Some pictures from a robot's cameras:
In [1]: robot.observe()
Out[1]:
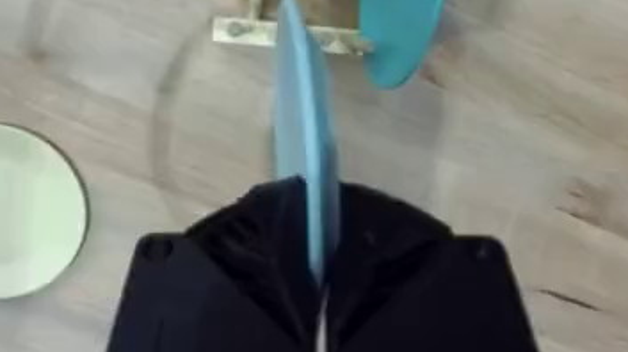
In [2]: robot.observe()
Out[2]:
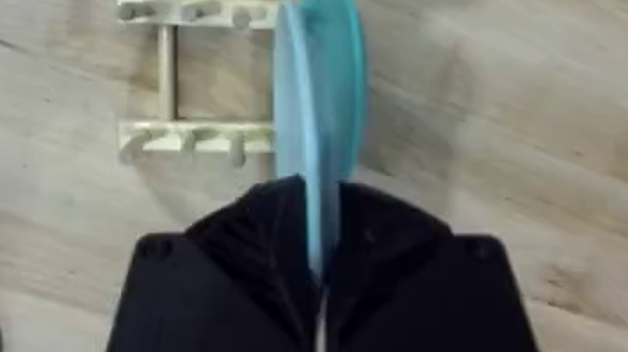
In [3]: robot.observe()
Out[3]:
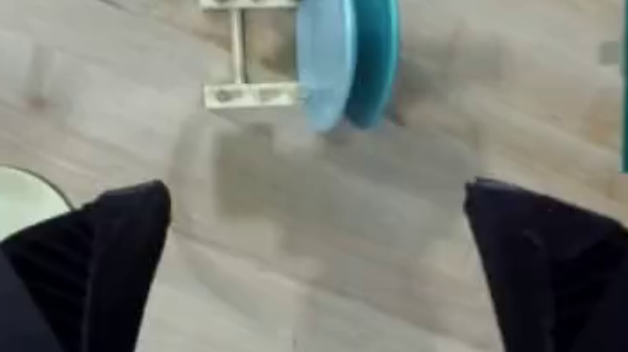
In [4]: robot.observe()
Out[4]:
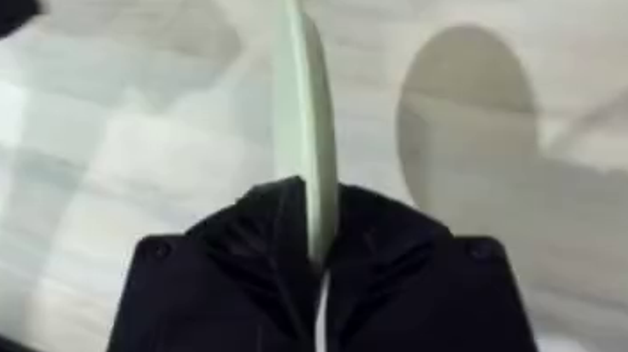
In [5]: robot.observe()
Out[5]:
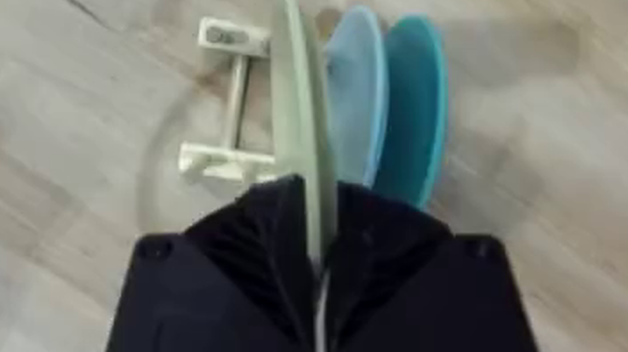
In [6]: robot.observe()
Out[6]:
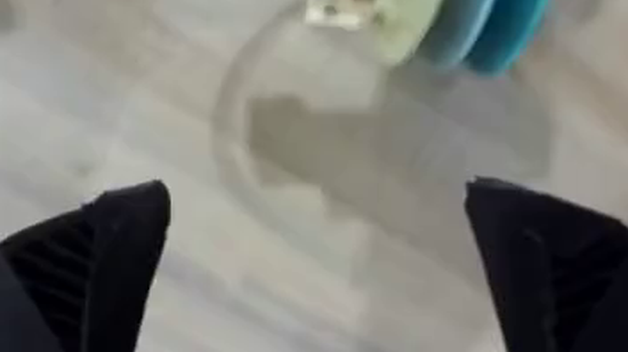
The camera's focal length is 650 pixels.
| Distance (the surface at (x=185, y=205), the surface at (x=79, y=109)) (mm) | 95 |
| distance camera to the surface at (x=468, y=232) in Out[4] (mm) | 367 |
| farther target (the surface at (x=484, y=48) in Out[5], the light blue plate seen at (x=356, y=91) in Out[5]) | surface at (x=484, y=48) in Out[5] |
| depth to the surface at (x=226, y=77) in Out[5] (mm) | 360 |
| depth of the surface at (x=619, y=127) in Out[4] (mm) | 330 |
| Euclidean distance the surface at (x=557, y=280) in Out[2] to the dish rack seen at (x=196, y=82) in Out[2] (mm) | 257 |
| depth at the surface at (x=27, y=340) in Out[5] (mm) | 379 |
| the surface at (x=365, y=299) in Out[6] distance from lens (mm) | 465 |
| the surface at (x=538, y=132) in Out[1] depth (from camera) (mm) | 454 |
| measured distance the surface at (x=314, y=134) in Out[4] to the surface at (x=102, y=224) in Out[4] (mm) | 335 |
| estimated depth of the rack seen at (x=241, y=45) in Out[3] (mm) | 452 |
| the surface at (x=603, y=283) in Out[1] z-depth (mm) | 486 |
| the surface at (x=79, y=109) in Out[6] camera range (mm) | 427 |
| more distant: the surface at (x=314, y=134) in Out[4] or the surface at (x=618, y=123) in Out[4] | surface at (x=618, y=123) in Out[4] |
